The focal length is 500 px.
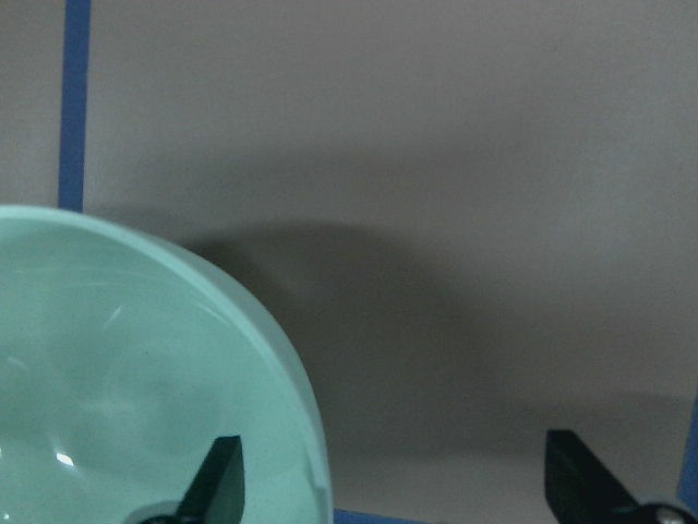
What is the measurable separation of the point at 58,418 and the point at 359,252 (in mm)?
133

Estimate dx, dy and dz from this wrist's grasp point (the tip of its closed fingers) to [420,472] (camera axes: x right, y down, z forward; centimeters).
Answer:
(1.3, 1.9, 2.5)

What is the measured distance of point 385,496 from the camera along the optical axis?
0.615 ft

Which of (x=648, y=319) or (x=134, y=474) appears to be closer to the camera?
(x=648, y=319)

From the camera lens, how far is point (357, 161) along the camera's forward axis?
0.17 metres

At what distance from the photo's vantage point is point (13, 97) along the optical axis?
0.595ft

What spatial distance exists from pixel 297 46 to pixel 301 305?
8.9 cm

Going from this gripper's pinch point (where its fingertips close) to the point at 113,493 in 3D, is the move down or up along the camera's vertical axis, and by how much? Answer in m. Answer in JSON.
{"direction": "down", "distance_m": 0.032}

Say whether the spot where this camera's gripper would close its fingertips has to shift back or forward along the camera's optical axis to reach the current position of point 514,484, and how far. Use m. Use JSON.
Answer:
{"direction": "forward", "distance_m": 0.022}

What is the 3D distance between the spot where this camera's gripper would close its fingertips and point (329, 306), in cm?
5.1

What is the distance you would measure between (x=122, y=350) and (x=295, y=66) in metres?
0.12

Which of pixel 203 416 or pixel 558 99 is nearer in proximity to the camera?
pixel 558 99

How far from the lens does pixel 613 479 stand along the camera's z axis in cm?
11.6

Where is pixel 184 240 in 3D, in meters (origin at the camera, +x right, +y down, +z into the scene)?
(-0.061, -0.007, 0.183)

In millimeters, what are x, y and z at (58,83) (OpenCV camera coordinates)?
(-105, -63, 179)

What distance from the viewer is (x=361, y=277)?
177mm

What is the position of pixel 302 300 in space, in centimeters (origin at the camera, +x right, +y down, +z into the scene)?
(-1.8, 1.4, 18.1)

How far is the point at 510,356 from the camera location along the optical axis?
0.579ft

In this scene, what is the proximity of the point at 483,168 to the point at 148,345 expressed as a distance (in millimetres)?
136

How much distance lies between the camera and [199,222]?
0.595 feet

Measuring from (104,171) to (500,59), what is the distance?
143 millimetres

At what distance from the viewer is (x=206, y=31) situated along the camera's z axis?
0.566 ft

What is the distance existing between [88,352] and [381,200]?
0.405ft

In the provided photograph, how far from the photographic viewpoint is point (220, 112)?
17.6 centimetres
